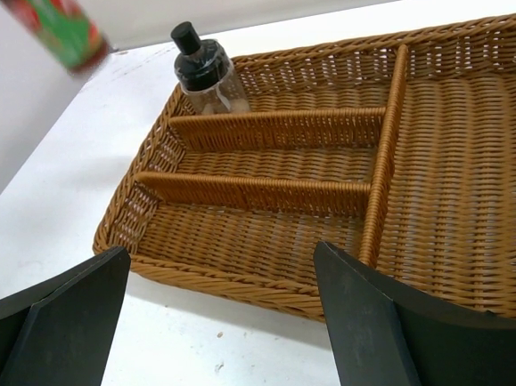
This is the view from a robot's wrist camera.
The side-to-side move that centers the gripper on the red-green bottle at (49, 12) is 6 inches to the left.
